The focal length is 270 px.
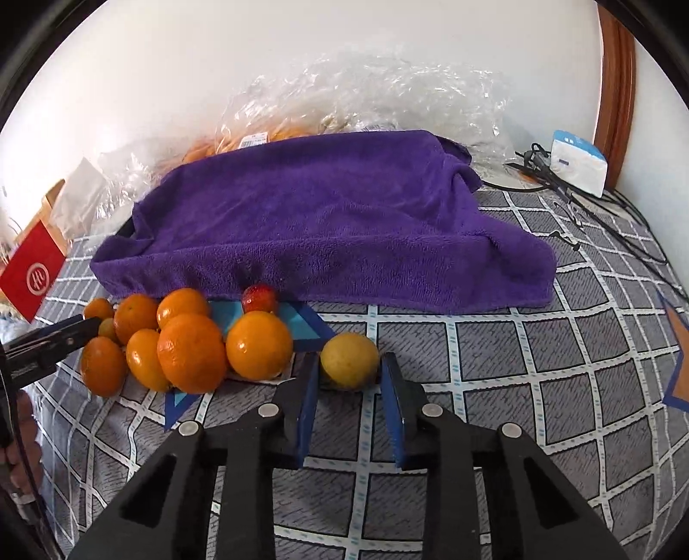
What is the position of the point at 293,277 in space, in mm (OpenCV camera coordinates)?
(-31, -9, 144)

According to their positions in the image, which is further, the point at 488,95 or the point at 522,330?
the point at 488,95

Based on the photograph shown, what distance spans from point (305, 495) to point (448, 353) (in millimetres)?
95

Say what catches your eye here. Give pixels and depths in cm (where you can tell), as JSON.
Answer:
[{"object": "purple towel", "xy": [323, 216], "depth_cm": 20.2}, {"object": "white packet", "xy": [577, 162]}, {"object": "red box", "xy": [35, 272]}, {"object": "yellow round fruit", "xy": [349, 358], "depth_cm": 10.9}]

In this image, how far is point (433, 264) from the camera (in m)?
0.129

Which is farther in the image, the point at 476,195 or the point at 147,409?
the point at 476,195

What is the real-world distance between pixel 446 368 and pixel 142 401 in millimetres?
174

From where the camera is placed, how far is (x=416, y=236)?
130 mm

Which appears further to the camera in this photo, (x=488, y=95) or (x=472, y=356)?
(x=488, y=95)

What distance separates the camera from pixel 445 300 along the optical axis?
0.137 m

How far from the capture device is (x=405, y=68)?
26.5 centimetres

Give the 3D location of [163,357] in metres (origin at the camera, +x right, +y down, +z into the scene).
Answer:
(-0.091, 0.031, 0.104)

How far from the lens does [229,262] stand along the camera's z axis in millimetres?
141

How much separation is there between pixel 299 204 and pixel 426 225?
0.370 feet

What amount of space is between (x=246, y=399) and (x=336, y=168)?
24.2 cm

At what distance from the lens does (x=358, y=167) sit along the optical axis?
26.1 cm

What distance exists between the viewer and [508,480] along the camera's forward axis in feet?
0.146

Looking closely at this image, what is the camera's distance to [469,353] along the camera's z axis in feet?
0.402
